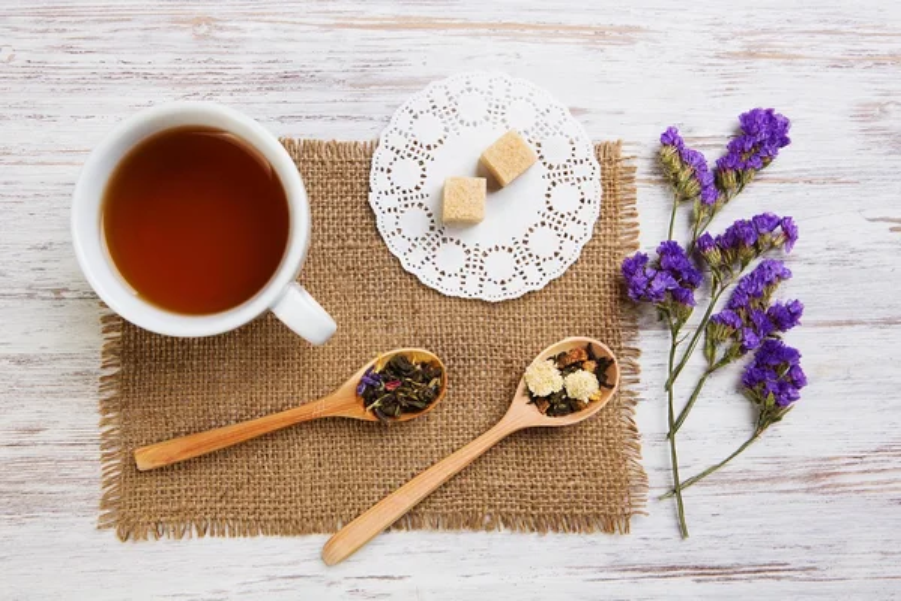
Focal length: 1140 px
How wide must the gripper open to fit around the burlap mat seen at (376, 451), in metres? 0.242 metres.
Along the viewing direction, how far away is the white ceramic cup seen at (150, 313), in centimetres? 45.4 centimetres.
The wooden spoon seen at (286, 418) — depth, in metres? 0.503 metres.
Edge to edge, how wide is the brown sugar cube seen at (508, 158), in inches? 0.7 inches.
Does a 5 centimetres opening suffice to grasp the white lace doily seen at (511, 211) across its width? No.
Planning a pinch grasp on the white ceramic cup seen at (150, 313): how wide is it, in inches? 3.6 inches.
